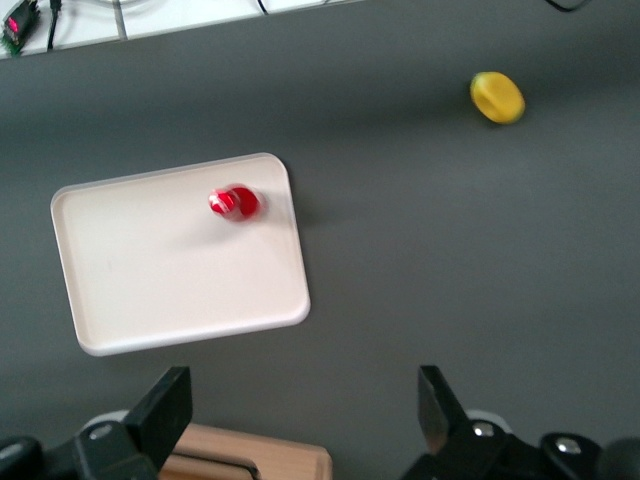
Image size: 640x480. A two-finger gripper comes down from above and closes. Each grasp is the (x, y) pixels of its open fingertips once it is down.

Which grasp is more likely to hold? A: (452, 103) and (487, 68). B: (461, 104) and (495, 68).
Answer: B

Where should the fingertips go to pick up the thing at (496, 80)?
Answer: [[460, 109], [502, 70]]

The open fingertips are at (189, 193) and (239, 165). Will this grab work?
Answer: No

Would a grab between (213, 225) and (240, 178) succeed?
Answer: Yes

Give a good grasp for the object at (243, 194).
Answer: [[217, 174], [249, 226]]

